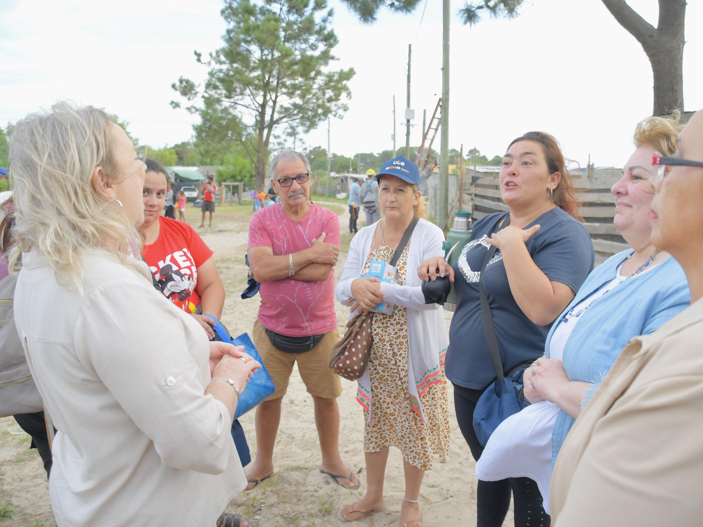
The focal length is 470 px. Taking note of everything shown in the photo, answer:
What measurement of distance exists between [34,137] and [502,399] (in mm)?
1828

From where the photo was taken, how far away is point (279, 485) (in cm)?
319

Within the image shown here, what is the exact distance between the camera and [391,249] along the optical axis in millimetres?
2857

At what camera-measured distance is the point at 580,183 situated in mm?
6612

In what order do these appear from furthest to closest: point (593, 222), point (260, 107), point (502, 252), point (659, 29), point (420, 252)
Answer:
point (260, 107), point (593, 222), point (659, 29), point (420, 252), point (502, 252)

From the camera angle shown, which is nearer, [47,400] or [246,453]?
[47,400]

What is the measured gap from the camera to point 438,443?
2786mm

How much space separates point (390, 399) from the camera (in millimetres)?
2785

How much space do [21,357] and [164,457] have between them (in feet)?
3.83

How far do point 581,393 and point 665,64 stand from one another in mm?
5016

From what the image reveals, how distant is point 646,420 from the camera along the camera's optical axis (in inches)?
28.4

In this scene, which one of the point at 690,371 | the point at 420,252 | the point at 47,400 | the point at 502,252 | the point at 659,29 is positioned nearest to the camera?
the point at 690,371

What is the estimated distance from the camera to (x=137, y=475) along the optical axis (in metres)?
1.36

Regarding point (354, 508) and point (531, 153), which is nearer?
point (531, 153)

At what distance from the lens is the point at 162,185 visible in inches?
109

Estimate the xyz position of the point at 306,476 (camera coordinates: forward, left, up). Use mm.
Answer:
(3282, 315, -1489)

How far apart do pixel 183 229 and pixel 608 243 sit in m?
5.53

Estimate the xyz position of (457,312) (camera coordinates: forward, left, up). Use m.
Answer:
(2.33, -0.53, -0.24)

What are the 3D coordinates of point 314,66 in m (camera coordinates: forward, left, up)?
(25.90, 2.05, 10.89)

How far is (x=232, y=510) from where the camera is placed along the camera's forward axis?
2.97 metres

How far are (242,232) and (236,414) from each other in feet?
51.5

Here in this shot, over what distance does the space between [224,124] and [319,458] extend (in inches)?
1010

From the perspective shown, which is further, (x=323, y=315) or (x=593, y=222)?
(x=593, y=222)
